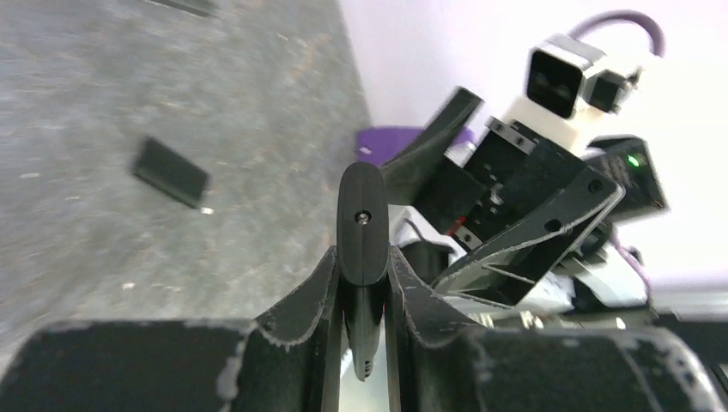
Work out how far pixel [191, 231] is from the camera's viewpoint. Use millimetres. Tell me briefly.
Along the camera's viewing axis, pixel [191, 231] is 334mm out.

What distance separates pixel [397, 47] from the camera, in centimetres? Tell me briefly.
The depth of pixel [397, 47] is 74.7cm.

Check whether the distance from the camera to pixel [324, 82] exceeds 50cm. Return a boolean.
true

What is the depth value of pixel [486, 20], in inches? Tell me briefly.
The distance between the lens and pixel [486, 20] is 26.7in.

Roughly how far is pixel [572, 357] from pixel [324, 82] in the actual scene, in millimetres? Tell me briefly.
The straight-line distance between pixel [572, 357] and pixel [324, 82] is 611mm.

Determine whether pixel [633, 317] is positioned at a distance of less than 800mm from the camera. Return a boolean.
true

